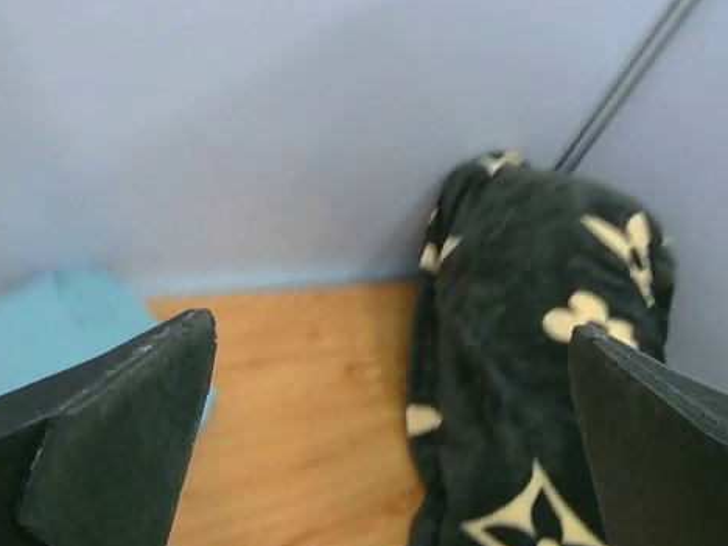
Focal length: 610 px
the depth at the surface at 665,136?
89.3 cm
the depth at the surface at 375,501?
69.4 cm
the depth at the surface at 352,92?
71.8 cm
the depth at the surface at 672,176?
88.9 cm
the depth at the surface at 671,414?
9.0 cm
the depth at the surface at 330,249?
91.0 cm
